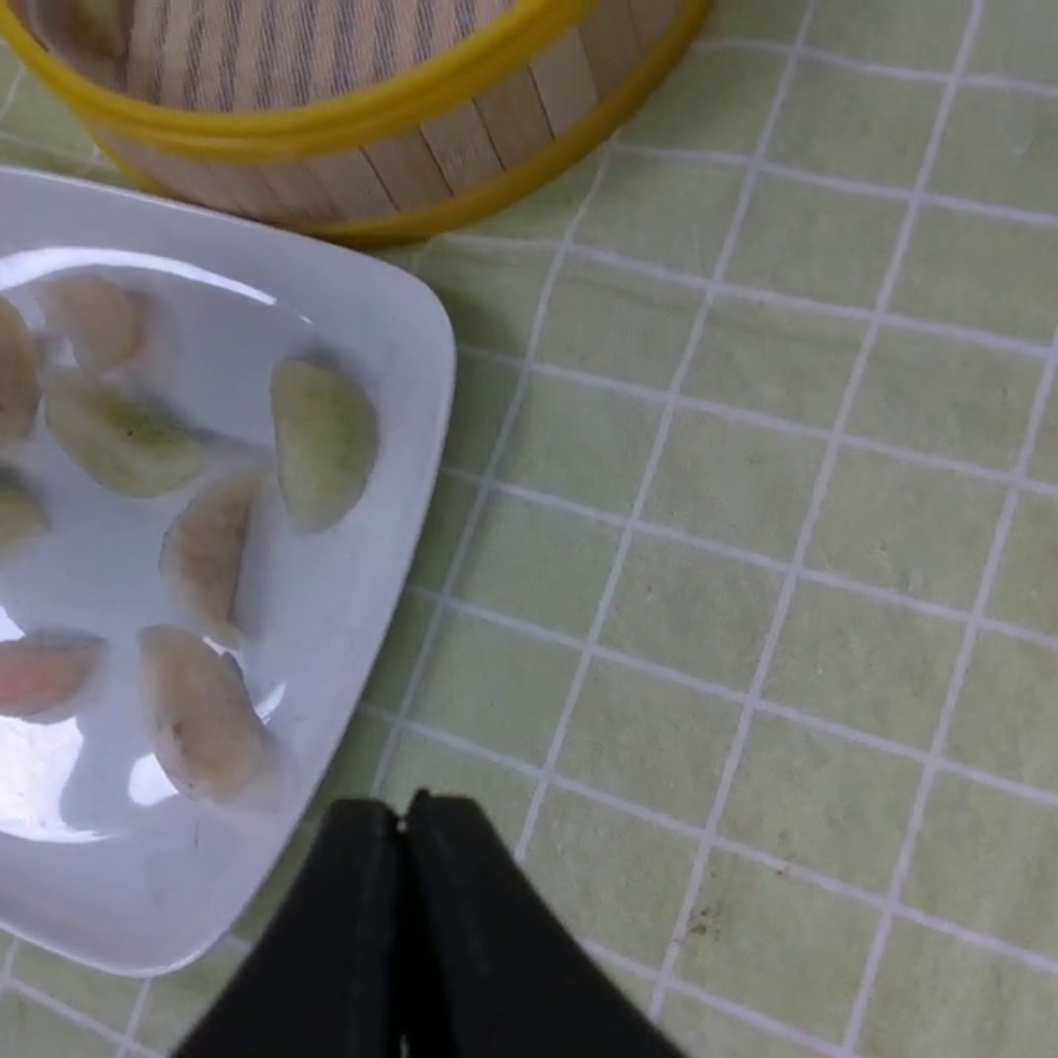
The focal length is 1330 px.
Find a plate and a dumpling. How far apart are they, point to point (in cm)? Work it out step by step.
Plate: pixel (25, 813), depth ≈ 44.2 cm
Dumpling: pixel (319, 401), depth ≈ 42.5 cm
Gap in the image plane ≈ 16.6 cm
Depth gap = 44.2 - 42.5 = 1.7 cm
Distance = √(gap in the image plane² + depth gap²) = √(16.6² + 1.7²) = 16.7 cm
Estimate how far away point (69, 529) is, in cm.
46.0
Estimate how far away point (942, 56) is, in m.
0.408
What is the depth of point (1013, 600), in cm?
36.0
